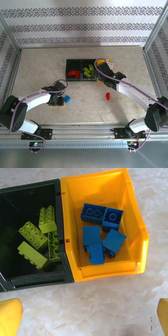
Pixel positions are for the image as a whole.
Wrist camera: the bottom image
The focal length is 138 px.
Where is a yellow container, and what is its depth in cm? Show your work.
Position in the image: (136, 231)
Endpoints: (64, 229), (142, 219)
Apparent size = √((142 - 64)² + (229 - 219)²) = 79 px
Physical size ≈ 12.1 cm
Distance from the camera = focal length × physical size / apparent size = 138 × 12.1 / 79 = 21.1 cm
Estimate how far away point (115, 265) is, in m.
0.226
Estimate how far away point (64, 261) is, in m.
0.211
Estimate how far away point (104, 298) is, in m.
0.253
